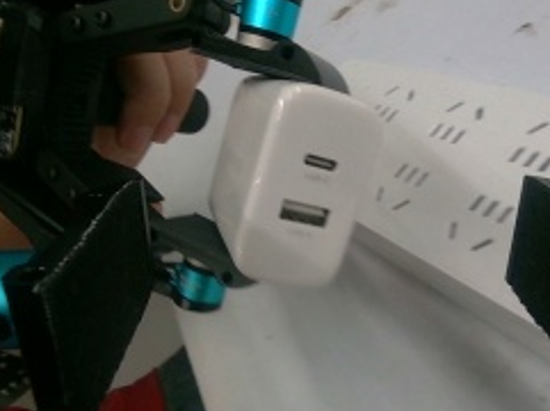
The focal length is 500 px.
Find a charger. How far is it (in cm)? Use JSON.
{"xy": [293, 186], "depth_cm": 11.8}
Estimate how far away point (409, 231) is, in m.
0.20
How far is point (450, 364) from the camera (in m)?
0.19
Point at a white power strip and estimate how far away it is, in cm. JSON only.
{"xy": [491, 156], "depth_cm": 20.0}
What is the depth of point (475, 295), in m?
0.18
